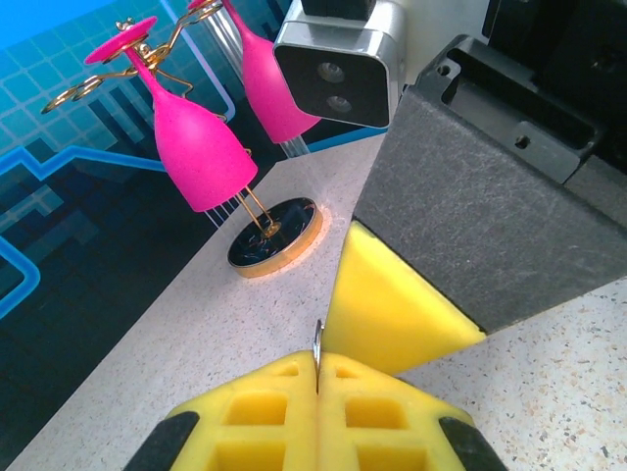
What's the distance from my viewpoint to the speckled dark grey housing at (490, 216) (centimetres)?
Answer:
around 7cm
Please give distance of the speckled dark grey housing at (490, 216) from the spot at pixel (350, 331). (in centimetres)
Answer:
around 4cm
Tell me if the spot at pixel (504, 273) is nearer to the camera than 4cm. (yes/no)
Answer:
no
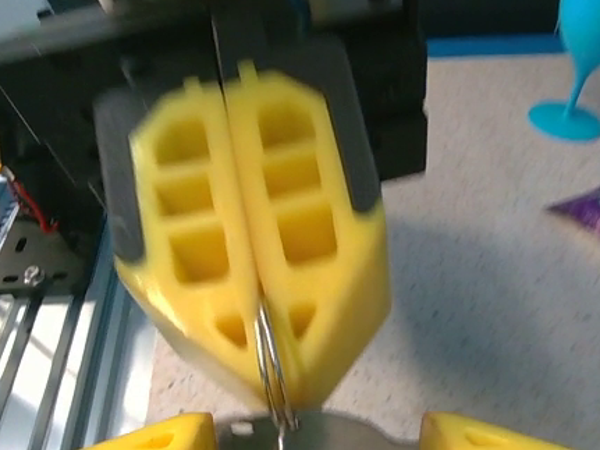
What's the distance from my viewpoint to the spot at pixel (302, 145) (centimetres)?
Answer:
around 11cm
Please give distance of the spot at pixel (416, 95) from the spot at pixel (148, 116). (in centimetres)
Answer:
around 7cm
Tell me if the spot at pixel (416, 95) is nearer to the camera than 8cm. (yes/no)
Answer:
no
